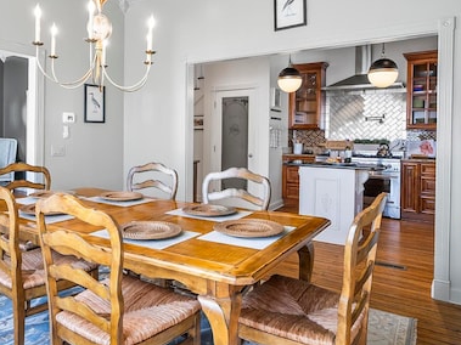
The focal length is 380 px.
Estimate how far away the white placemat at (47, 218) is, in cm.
210.9
